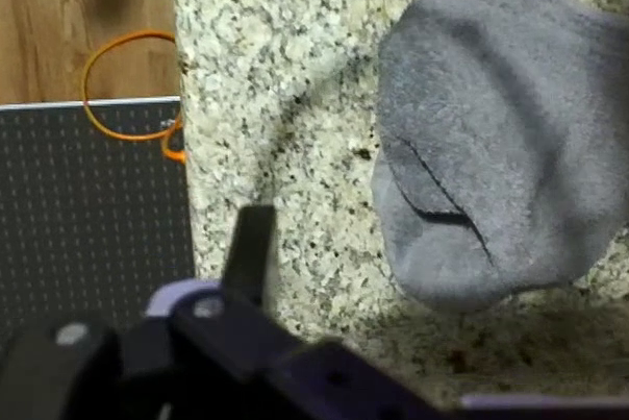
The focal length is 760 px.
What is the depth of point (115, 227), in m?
1.502
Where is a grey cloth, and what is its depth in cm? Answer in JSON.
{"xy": [543, 93], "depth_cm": 46.1}
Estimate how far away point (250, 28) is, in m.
0.548
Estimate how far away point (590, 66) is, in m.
0.486
